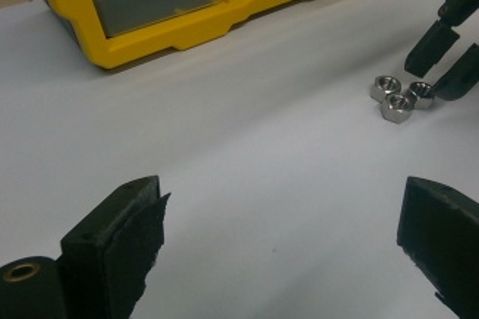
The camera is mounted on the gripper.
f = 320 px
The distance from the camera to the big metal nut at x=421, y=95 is 25.7cm.
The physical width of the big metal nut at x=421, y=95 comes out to 2.1cm.
